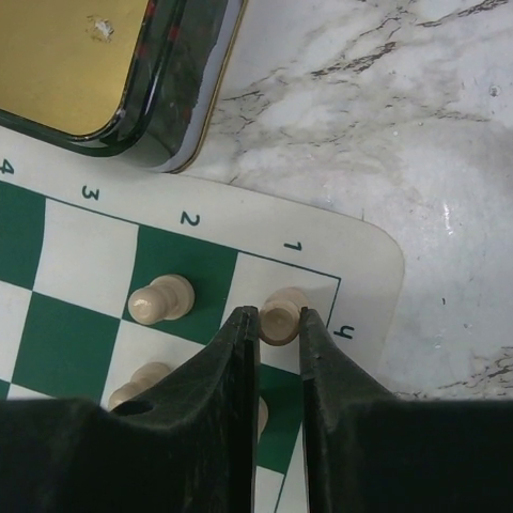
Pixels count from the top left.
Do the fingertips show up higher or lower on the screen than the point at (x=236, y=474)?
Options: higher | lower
higher
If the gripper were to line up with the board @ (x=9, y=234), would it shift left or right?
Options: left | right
left
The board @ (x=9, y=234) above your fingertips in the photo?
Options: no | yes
yes
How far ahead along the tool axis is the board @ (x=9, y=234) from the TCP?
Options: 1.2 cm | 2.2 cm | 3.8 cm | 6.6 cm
3.8 cm
